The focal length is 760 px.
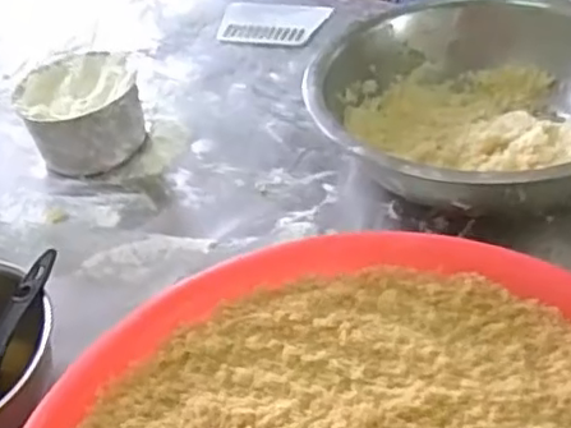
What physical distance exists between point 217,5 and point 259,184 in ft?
1.441

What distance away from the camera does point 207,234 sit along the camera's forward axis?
79.8 centimetres

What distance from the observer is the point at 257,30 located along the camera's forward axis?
111.3cm

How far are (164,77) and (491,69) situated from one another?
0.425 metres

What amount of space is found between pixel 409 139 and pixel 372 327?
35.3cm

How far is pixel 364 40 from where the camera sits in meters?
0.887

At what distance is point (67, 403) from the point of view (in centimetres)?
50.2

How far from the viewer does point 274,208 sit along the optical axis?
82.2cm

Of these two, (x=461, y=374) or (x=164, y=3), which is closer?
(x=461, y=374)

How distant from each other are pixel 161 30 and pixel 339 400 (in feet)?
2.604

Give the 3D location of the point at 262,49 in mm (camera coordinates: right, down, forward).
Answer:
(-33, -237, 1079)

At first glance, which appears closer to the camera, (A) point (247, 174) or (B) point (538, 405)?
(B) point (538, 405)

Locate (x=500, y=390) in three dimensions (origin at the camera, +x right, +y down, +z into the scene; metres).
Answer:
(0.136, 0.112, 0.490)

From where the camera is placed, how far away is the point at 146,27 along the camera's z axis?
1.148m

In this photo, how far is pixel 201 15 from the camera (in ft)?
3.795

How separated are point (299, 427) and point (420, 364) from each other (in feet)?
0.303

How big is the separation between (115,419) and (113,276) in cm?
28.3

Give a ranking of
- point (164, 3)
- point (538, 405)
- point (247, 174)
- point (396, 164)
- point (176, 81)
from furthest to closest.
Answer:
point (164, 3), point (176, 81), point (247, 174), point (396, 164), point (538, 405)

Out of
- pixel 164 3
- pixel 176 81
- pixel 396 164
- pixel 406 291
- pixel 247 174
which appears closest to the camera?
pixel 406 291

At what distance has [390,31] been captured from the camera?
893mm

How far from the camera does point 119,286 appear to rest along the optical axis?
0.756 m

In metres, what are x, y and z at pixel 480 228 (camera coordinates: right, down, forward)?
(0.201, 0.014, 0.786)
